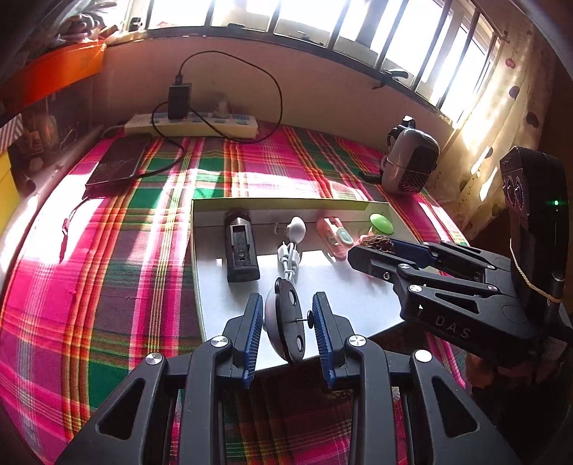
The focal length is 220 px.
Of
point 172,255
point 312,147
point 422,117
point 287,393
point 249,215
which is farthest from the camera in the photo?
point 422,117

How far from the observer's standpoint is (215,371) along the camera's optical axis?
2.49 inches

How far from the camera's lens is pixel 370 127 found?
0.524 meters

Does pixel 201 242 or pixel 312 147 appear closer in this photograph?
pixel 201 242

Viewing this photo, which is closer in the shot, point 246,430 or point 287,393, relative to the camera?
point 246,430

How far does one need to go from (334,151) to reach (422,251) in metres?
0.361

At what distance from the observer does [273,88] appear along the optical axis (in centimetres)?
41.1

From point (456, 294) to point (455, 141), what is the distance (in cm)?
80.9

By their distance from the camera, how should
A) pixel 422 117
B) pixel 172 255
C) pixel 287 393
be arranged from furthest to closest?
pixel 422 117
pixel 172 255
pixel 287 393

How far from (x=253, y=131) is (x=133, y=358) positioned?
1.266ft

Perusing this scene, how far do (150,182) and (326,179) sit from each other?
0.259m

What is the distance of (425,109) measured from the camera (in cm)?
48.9

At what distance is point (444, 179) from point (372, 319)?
0.750m

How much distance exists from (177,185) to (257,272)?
16.2 cm

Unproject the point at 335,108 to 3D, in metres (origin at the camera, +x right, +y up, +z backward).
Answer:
(0.124, 0.339, -0.475)

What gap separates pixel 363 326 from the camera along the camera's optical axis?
18.2cm

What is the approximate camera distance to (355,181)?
0.369m

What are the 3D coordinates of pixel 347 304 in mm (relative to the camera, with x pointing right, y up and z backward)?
(56, -57, -194)

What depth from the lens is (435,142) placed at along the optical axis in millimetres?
319

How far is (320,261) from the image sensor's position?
22.0 cm

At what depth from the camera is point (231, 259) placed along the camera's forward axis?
0.170 metres

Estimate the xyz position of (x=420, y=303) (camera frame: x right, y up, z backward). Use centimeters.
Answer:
(6.7, -3.0, -9.2)
